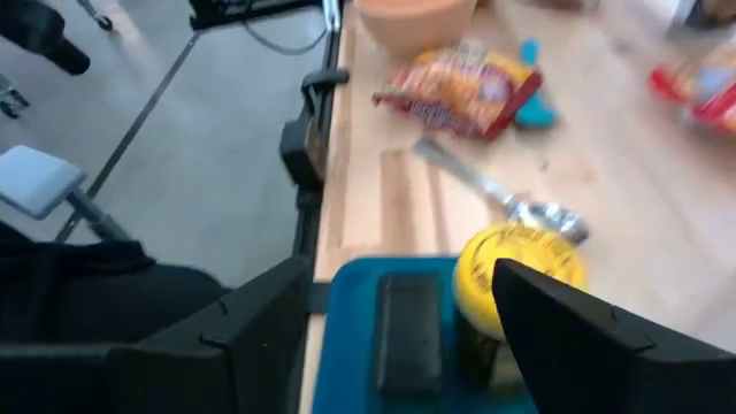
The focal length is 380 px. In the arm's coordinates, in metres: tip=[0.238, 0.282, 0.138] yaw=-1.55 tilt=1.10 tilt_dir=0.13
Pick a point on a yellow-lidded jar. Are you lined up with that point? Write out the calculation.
Yellow-lidded jar: at (515, 243)
Where the gripper would land, going straight down: (425, 349)
Offset right in the picture ≈ 0.043 m
Offset up in the picture ≈ 0.033 m
Picture right, in the arm's axes = (cos(yaw), sin(yaw)) = (cos(-1.55), sin(-1.55)) = (0.021, -1.000)
Picture up, in the arm's axes = (-sin(yaw), cos(yaw)) = (1.000, 0.021)
Move = offset right * picture right + offset up * picture up = 0.043 * (0.021, -1.000) + 0.033 * (1.000, 0.021) = (0.034, -0.042) m
New position = tip + move = (0.238, 0.282) + (0.034, -0.042) = (0.272, 0.240) m
Distance to move = sqrt(0.034^2 + (-0.042)^2) = 0.054 m
Lined up (within 0.02 m)? 0.054 >= 0.02, so no
